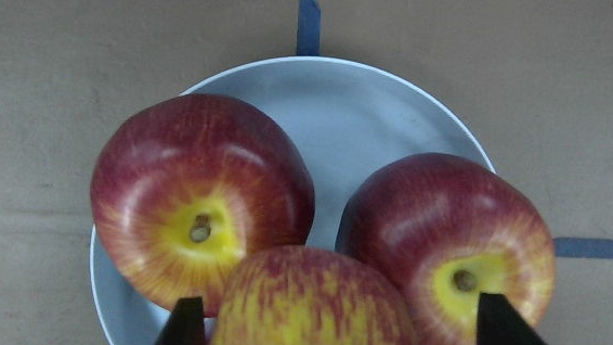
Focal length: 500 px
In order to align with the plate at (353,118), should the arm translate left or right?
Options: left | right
right

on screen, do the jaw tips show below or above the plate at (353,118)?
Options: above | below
below

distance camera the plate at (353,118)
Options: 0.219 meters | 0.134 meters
0.219 meters

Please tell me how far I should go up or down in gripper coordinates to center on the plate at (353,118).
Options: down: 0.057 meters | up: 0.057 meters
up: 0.057 meters

